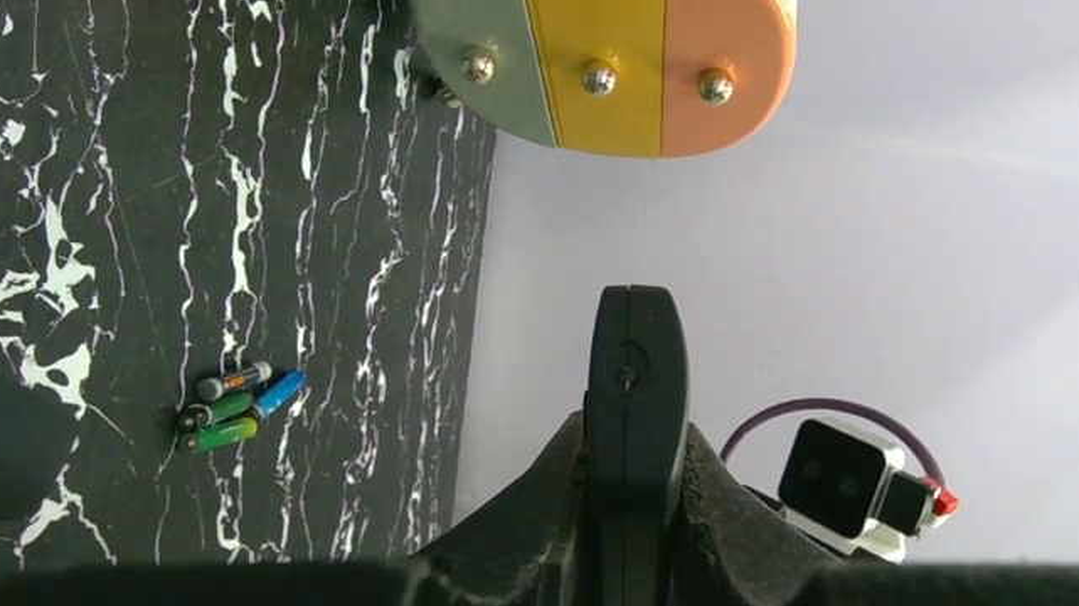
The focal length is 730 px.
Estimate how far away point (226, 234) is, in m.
0.327
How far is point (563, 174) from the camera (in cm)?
78.6
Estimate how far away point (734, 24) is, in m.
0.414
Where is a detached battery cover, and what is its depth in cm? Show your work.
Position in the image: (12, 428)
Edge pixels: (12, 377), (12, 517)
Size in pixels = 517 - 377 = 140 px
Real size: about 4.6 cm
Depth = focal length * real size / size in pixels = 730 * 4.6 / 140 = 24.0 cm
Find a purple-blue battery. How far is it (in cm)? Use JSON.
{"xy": [275, 396], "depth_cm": 37.1}
